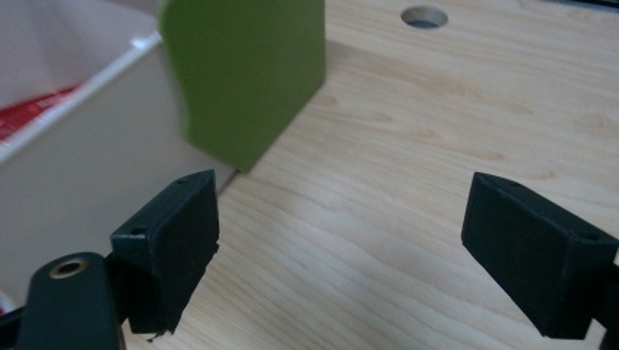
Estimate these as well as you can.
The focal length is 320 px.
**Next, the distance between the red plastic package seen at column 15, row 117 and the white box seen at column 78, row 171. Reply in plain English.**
approx 0.109 m

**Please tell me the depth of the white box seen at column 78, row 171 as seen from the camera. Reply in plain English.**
Its depth is about 0.122 m.

